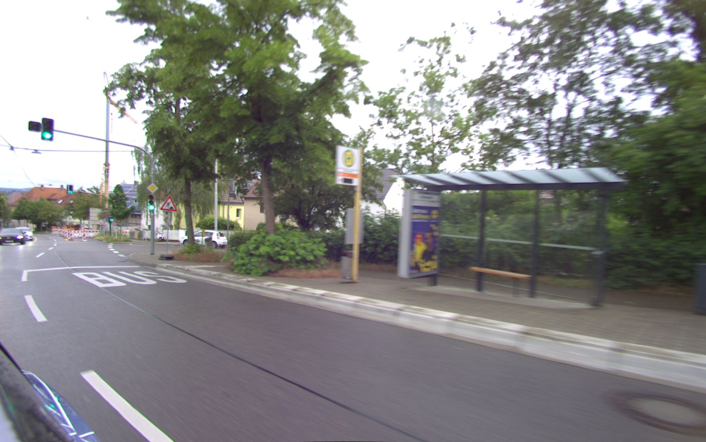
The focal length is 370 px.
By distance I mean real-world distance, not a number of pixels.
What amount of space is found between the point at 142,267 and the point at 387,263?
10.1 m

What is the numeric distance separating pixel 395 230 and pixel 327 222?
8.65 meters

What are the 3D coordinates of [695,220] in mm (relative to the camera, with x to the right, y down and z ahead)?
(8082, 19, 8519)

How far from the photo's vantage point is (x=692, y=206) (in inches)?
359

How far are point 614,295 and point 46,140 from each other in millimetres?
22055

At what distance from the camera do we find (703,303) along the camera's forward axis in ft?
20.4

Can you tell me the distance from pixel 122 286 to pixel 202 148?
1003 centimetres

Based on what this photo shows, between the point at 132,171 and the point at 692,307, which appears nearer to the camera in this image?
the point at 692,307

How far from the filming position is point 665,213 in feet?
30.5

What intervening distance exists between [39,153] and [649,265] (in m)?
31.1

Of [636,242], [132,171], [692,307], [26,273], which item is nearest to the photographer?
[692,307]

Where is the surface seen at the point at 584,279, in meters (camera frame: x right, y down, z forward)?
(6.17, 1.51, 9.56)

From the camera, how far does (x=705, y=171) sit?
7575 mm

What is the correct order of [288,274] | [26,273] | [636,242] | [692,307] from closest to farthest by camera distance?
1. [692,307]
2. [636,242]
3. [288,274]
4. [26,273]

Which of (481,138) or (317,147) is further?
(481,138)

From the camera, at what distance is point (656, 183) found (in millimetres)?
8821

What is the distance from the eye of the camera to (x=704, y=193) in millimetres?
9307

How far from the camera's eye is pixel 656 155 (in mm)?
8429

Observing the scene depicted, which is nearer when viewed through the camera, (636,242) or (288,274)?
(636,242)

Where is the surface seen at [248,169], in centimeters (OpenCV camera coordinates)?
(-351, -174, 1301)

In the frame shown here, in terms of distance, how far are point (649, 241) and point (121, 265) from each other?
1765 centimetres

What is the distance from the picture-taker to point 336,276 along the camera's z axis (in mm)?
11122

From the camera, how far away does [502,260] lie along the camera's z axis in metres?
11.2
